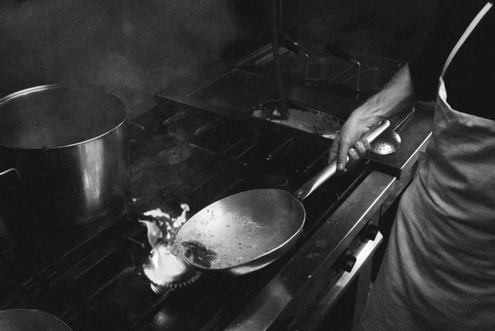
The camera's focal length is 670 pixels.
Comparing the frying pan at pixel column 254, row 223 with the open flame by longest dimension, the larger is the frying pan.
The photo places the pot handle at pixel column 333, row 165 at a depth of 4.4ft.
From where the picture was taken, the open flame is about 4.2ft away.
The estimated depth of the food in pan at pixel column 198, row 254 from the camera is 4.1ft.
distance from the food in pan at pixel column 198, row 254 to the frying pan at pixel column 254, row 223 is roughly 0.5ft
